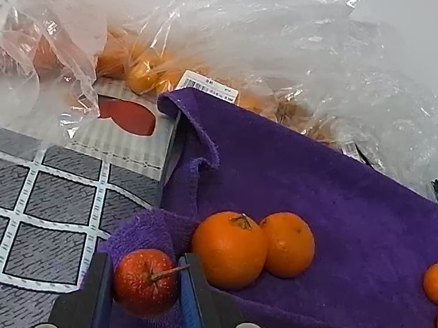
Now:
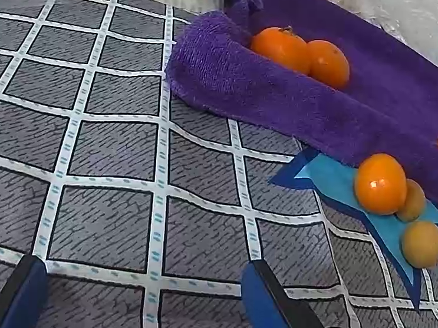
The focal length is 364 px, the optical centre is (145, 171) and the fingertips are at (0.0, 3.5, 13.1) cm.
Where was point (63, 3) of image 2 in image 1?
out of view
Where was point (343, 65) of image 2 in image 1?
[308, 244]
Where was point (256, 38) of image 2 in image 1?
[200, 230]
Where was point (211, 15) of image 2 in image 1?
[146, 209]
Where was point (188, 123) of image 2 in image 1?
out of view
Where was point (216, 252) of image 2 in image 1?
out of view
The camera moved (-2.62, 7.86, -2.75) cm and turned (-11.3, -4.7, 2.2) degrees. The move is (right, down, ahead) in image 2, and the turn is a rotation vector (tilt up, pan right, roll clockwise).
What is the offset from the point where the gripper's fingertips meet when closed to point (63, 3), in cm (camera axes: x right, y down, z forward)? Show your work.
Same point in image 1: out of view, so can't triangulate
Depth: about 23.3 cm
Right of the camera: about -5.8 cm
Down from the camera: about -11.9 cm
From the fingertips = (right, down, depth) - fingertips = (-5.8, -11.9, 23.3) - (0.0, 3.5, 13.1) = (-5.8, -15.4, 10.2) cm
Between the fingers? no
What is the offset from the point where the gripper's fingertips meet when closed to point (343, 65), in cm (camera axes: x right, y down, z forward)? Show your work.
Same point in image 1: (308, 244)
Lens distortion: too large to triangulate
Depth: about 22.7 cm
Right of the camera: about 14.4 cm
Down from the camera: about -7.8 cm
From the fingertips = (right, down, depth) - fingertips = (14.4, -7.8, 22.7) - (0.0, 3.5, 13.1) = (14.4, -11.3, 9.6) cm
Between the fingers? no
